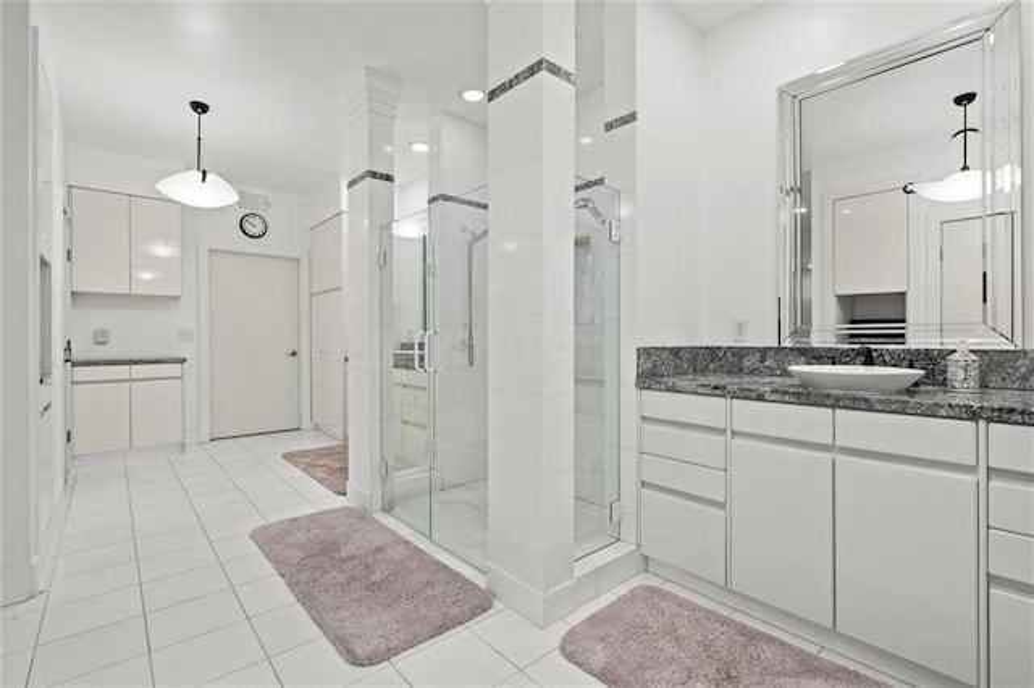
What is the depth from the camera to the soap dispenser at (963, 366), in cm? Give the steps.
Opposite edges: (963, 339), (962, 393)
Real size parallel to the image plane ≈ 19.0 cm
Size in pixels = √((963 - 962)² + (393 - 339)²) = 54 px
Focal length ≈ 490 px
Distance = focal length × real size / size in pixels = 490 × 19.0 / 54 = 172.4 cm
